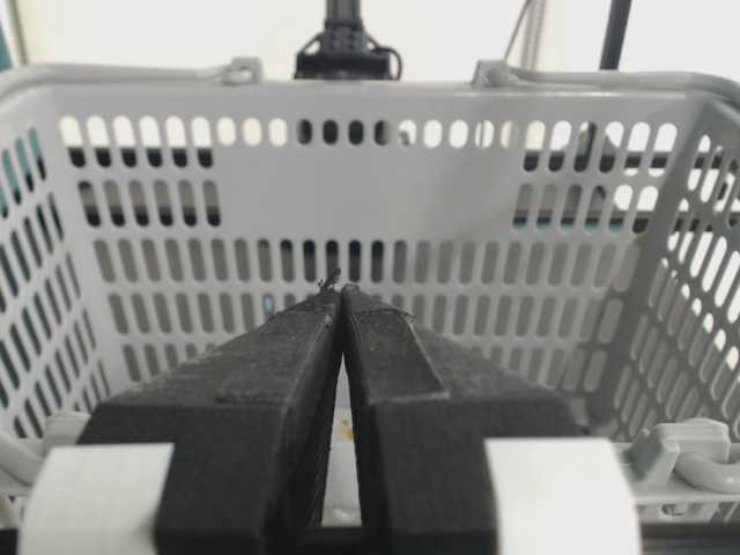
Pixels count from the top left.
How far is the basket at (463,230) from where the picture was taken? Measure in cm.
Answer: 51.8 centimeters
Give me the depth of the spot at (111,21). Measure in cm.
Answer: 103.3 centimeters
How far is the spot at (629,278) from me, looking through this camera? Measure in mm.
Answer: 533 millimeters
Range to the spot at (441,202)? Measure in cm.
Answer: 50.4 centimeters
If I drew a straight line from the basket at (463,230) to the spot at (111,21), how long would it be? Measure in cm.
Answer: 73.9 centimeters
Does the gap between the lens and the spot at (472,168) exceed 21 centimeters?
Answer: Yep
